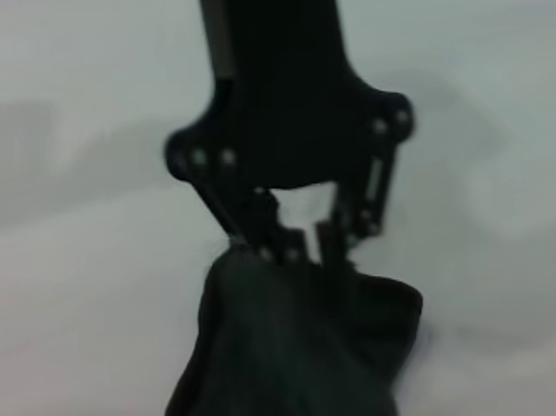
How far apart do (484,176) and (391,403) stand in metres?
0.17

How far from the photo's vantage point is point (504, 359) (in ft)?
1.37

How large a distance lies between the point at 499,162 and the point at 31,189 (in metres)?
0.24

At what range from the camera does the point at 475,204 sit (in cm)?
49.5

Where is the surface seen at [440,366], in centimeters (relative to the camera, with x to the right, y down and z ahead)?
(6.6, 6.4, 41.5)

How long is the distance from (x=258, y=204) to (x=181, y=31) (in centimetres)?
32.9

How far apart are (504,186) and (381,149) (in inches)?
7.27

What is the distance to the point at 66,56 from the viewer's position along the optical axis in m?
0.64

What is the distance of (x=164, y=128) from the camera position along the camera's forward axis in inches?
22.19

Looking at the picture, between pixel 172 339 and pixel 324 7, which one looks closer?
pixel 324 7

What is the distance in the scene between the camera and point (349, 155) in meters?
0.34

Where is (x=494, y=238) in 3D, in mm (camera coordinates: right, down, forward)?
(101, 14, 475)

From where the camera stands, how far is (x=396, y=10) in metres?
0.66

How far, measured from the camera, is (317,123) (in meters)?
0.33

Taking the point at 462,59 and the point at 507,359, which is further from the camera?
the point at 462,59

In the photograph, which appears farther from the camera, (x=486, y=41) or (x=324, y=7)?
(x=486, y=41)

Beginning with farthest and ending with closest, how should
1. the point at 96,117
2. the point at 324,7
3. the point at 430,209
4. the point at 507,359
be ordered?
the point at 96,117 → the point at 430,209 → the point at 507,359 → the point at 324,7

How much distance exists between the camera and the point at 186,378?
40.2 cm

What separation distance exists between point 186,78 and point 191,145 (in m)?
0.28

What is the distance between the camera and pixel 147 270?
47.4cm

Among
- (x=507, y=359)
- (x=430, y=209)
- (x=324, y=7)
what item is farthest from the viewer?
(x=430, y=209)

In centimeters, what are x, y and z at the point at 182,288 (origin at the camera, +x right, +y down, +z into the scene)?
(-4.2, 3.6, 46.2)

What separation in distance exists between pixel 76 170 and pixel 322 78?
24.4 centimetres
